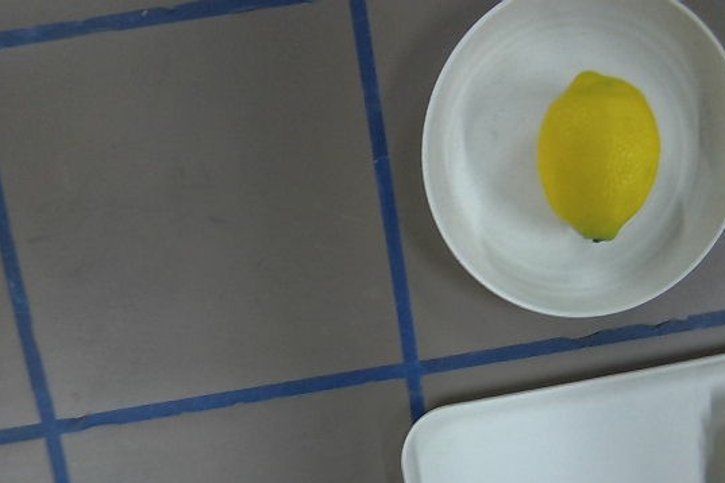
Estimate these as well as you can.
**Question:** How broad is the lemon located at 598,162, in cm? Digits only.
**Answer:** 7.3

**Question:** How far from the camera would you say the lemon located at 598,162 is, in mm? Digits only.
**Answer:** 337

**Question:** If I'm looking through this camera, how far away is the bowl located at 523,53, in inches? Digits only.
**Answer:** 15.0

